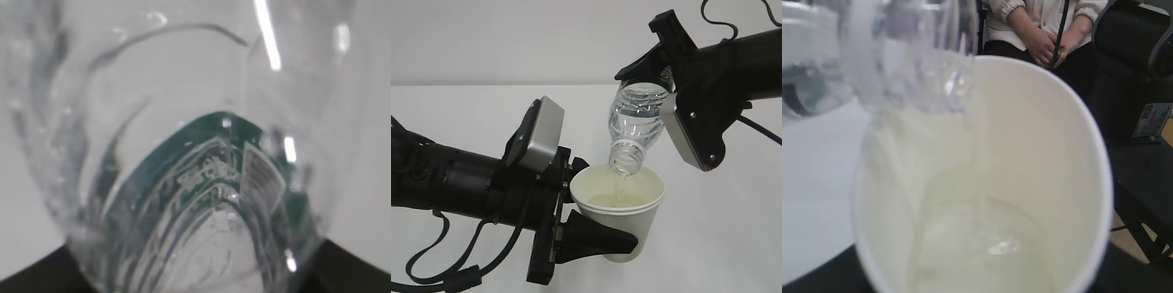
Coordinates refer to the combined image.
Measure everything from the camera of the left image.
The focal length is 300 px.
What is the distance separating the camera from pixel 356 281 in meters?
0.06

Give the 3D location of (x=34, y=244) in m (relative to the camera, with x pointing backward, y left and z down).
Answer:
(-0.375, 0.201, 0.135)

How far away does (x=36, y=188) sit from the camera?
1.136ft

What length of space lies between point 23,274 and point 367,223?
0.34 metres

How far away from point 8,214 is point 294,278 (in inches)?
13.58

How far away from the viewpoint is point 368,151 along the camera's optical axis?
33.5 cm

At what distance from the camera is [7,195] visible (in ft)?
1.05

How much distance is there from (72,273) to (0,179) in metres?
0.30

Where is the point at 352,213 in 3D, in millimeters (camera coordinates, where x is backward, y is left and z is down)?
(-325, -168, 84)

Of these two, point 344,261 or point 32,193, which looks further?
point 32,193

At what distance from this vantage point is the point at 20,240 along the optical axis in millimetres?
354

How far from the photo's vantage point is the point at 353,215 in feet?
1.07

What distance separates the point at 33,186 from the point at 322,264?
349 mm

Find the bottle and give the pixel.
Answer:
(152, 92)

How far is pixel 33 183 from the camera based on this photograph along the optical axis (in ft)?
1.12

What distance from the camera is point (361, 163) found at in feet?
1.10

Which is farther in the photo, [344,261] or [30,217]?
[30,217]

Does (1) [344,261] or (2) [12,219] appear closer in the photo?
(1) [344,261]
